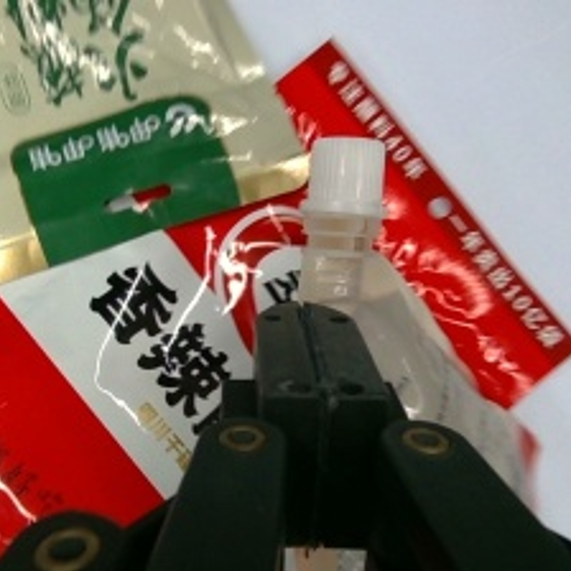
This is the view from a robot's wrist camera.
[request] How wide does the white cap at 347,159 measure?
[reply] Roughly 1.9 centimeters.
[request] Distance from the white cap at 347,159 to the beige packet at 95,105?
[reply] Around 10.4 centimeters.
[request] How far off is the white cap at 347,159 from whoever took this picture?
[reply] Estimated at 15.3 centimeters.
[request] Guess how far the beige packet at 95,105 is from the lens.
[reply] The depth is 20.5 centimeters.
